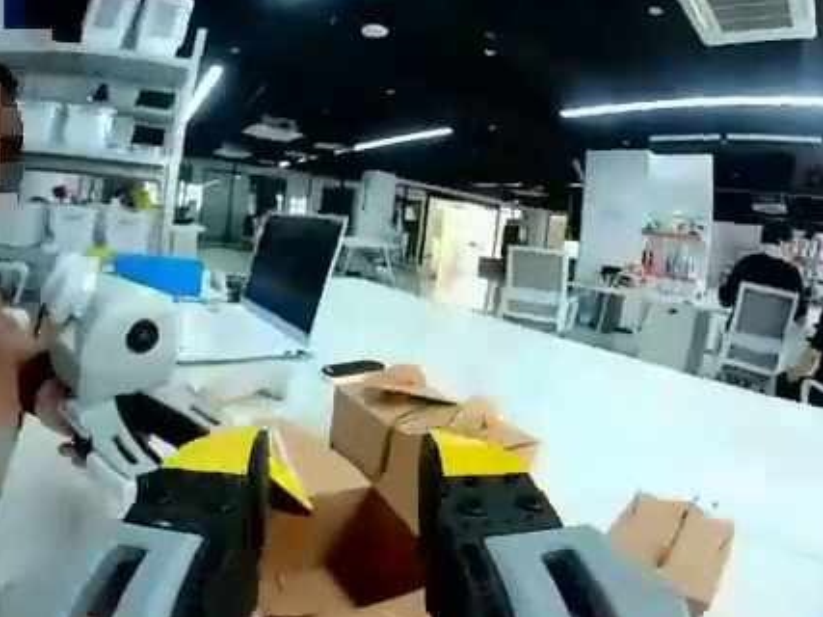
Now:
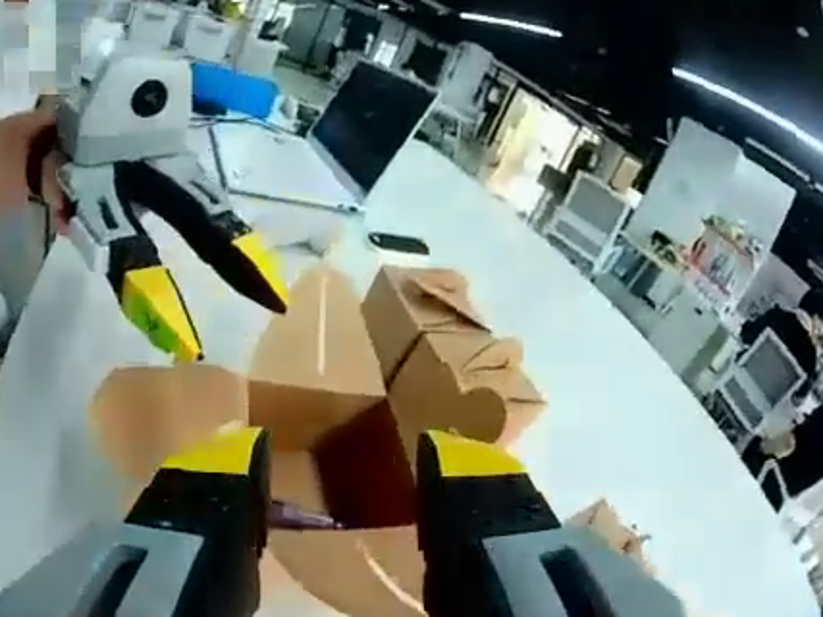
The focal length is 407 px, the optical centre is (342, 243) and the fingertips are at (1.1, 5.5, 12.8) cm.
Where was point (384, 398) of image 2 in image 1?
[370, 487]
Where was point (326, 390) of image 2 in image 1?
[313, 496]
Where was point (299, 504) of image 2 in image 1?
[323, 613]
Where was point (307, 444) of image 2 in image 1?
[314, 557]
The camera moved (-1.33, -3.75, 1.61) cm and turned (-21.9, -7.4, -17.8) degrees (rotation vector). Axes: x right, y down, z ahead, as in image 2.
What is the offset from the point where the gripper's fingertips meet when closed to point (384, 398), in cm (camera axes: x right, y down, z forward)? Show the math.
Match in image 1: (370, 487)
Lens distortion: too large to triangulate
Depth ≈ 26.1 cm
Right of the camera ≈ 2.9 cm
Down from the camera ≈ 10.5 cm
From the fingertips = (right, down, depth) - fingertips = (2.9, 10.5, 26.1) - (1.1, 5.5, 12.8) = (1.8, 5.0, 13.3) cm
Between the fingers? no
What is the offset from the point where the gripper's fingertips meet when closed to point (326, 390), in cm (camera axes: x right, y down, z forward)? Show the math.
Match in image 1: (313, 496)
Lens distortion: too large to triangulate
Depth ≈ 24.8 cm
Right of the camera ≈ -1.0 cm
Down from the camera ≈ 9.4 cm
From the fingertips = (right, down, depth) - fingertips = (-1.0, 9.4, 24.8) - (1.1, 5.5, 12.8) = (-2.1, 3.9, 12.0) cm
Between the fingers? no
